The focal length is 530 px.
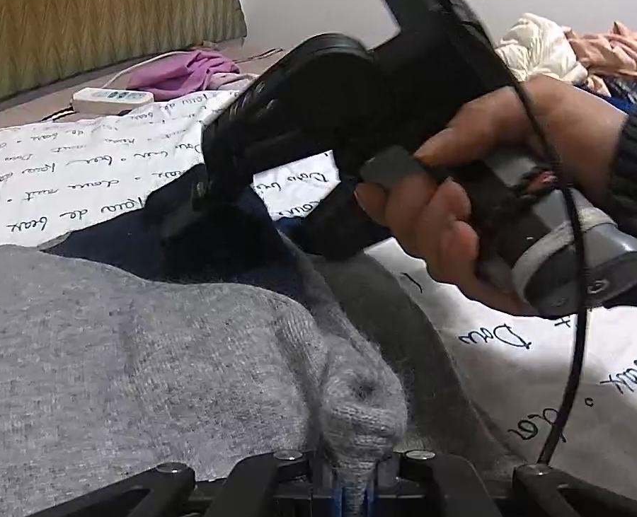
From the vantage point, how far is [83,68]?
1.32 metres

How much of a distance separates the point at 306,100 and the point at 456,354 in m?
0.14

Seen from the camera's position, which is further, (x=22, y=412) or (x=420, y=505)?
(x=22, y=412)

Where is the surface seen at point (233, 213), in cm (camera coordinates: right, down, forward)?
(-4.2, -2.3, 26.3)

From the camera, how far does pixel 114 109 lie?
897mm

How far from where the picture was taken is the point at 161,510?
0.08 metres

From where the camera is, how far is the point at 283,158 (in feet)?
0.77

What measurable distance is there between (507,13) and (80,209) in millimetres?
1860

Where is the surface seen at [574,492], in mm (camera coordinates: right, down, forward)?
(44, 40, 78)

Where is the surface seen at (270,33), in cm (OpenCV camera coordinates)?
(-21.4, -95.5, 210.2)

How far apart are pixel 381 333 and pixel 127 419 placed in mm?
116

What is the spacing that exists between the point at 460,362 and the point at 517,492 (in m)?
0.17

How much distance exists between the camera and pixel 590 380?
23.3 cm

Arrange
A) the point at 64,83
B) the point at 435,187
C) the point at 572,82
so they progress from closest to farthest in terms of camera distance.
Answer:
1. the point at 435,187
2. the point at 572,82
3. the point at 64,83

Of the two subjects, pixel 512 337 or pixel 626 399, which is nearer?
pixel 626 399

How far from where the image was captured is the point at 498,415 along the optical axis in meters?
0.22

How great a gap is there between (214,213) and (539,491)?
0.695 feet

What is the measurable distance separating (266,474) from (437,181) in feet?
0.44

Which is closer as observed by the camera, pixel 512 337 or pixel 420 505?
pixel 420 505

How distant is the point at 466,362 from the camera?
0.25 meters

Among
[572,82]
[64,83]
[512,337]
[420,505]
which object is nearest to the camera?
[420,505]

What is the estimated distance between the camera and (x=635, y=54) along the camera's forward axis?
847mm

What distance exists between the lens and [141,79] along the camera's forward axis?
102.2 cm
